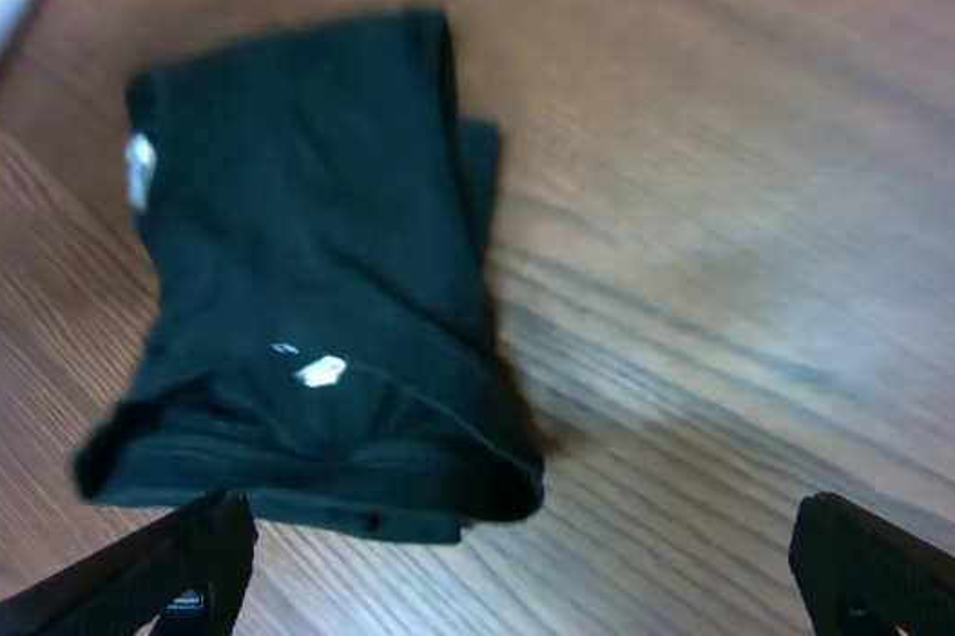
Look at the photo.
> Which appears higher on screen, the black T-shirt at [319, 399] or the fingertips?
the black T-shirt at [319, 399]
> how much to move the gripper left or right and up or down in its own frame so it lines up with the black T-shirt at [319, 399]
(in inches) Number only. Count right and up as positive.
(-2.8, -1.7)
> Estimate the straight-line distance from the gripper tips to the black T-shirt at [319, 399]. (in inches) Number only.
5.2
